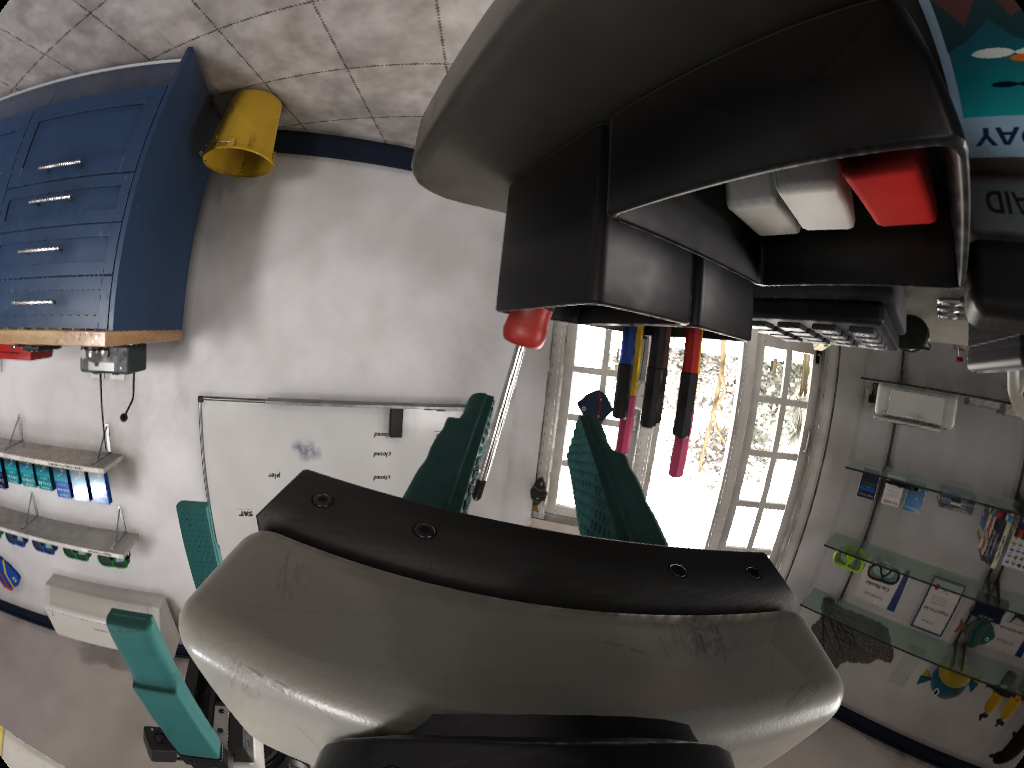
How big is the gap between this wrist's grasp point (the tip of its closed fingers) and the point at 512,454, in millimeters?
1699

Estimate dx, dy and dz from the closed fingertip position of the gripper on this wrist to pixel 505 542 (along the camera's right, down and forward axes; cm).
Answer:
(-1.1, 0.8, -11.8)

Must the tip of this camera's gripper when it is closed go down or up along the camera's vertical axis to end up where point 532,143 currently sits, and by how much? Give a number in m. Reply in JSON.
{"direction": "up", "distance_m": 0.143}

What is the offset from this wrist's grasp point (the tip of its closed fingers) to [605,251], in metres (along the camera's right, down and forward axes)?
(0.028, -0.074, -0.042)

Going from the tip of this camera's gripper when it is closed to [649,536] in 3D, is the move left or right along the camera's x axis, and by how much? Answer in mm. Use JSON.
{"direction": "right", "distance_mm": 28}

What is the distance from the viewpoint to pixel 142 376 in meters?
1.025

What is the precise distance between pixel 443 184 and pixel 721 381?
8566mm

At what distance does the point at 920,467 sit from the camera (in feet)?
3.178

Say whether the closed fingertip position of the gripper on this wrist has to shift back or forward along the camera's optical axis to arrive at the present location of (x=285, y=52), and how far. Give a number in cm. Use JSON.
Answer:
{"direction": "forward", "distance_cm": 49.9}

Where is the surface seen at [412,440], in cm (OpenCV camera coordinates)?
(-43.3, 24.6, 160.9)

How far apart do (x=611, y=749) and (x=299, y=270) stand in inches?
63.45

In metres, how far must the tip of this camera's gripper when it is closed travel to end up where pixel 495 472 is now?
1.705

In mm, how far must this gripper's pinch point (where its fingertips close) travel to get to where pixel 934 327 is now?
575

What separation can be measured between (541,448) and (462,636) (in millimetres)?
1804

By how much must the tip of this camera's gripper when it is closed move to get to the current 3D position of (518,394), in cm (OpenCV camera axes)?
(2.2, 2.9, 164.0)

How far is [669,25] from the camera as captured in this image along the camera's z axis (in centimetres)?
7.2

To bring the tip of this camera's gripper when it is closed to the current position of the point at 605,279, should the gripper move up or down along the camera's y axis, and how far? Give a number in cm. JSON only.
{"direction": "up", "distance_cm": 6.3}

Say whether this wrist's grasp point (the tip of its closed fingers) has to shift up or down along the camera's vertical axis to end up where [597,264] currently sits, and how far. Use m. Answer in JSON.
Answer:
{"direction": "up", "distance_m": 0.068}

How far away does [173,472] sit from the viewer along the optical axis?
1.123 meters

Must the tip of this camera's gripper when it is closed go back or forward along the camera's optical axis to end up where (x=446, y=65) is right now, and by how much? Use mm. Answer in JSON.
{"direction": "forward", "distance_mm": 669}
